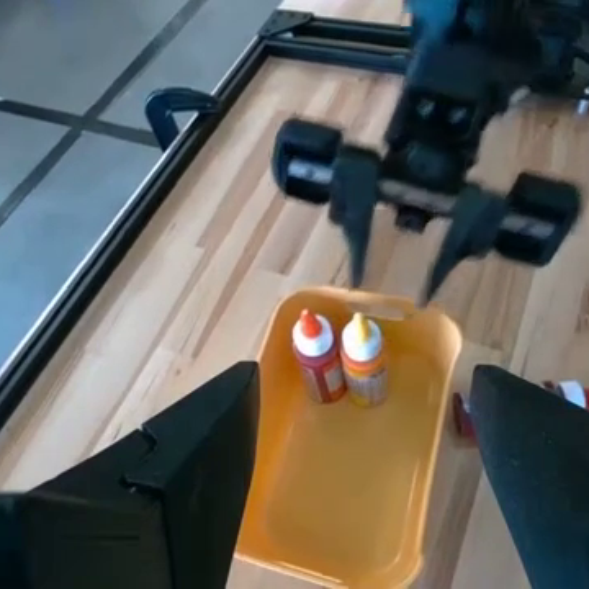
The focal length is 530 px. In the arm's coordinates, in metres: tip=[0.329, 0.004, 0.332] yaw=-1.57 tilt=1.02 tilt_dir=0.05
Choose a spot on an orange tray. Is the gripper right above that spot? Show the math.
Orange tray: at (355, 476)
Going straight down, the gripper lands: below the picture
Error right in the picture: about -0.014 m
Error up in the picture: about 0.095 m
Picture right, in the arm's axes = (cos(yaw), sin(yaw)) = (cos(-1.57), sin(-1.57)) = (0.001, -1.000)
Picture up, in the arm's axes = (-sin(yaw), cos(yaw)) = (1.000, 0.001)
Move = error right * picture right + error up * picture up = -0.014 * (0.001, -1.000) + 0.095 * (1.000, 0.001) = (0.095, 0.014) m
New position = tip + move = (0.329, 0.004) + (0.095, 0.014) = (0.424, 0.018) m
Distance to move = sqrt(0.095^2 + 0.014^2) = 0.096 m
Lined up (within 0.02 m)? 0.096 >= 0.02, so no
